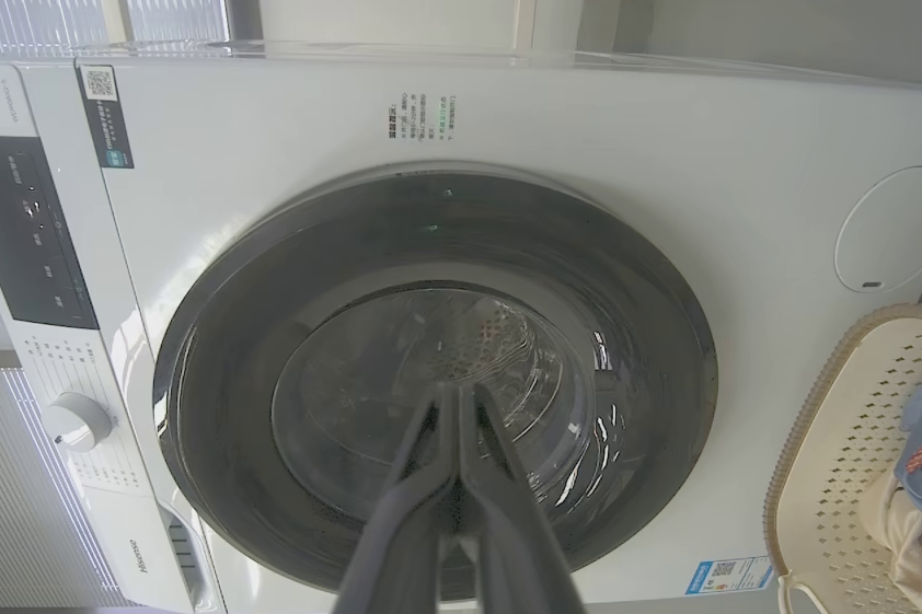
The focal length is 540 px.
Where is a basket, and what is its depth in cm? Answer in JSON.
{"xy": [827, 487], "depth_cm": 47.8}
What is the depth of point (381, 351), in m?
0.48
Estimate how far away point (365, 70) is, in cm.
34.4
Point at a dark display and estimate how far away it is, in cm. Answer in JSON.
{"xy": [22, 229], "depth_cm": 38.5}
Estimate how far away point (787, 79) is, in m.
0.37
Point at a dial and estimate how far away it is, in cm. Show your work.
Location: (77, 421)
Edge pixels: (54, 400), (96, 442)
Size in the image = sqrt((96 - 54)^2 + (442 - 400)^2) = 59 px
Physical size: about 4.9 cm
Depth = focal length * physical size / size in the image = 540 * 4.9 / 59 = 44.8 cm
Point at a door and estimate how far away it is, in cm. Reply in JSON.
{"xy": [433, 355], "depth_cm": 49.4}
